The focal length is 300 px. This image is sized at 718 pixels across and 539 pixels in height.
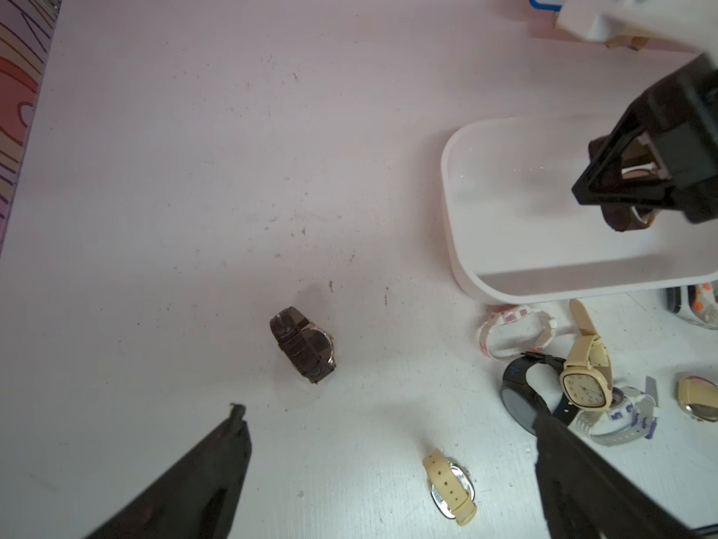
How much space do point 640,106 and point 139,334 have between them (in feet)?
1.369

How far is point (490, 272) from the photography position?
293 millimetres

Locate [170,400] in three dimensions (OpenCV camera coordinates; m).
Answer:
(-0.164, 0.108, 0.285)

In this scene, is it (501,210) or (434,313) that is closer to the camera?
(434,313)

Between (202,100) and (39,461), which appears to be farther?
(202,100)

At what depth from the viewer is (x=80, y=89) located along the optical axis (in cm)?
39.9

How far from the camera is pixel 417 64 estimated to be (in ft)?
1.239

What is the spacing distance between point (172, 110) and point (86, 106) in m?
0.103

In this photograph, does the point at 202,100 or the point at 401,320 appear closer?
the point at 401,320

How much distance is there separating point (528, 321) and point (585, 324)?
4.8 cm

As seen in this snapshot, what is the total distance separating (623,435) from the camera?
0.787 feet

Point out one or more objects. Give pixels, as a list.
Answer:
- brown-strapped watch [628, 218]

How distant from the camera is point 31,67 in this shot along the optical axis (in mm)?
413

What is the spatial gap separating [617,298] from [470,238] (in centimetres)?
15.6

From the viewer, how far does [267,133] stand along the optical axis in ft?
1.184

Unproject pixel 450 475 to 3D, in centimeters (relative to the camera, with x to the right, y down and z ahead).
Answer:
(5.9, 12.2, 18.8)

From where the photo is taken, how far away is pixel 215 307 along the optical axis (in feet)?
1.002

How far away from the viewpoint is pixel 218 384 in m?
0.285
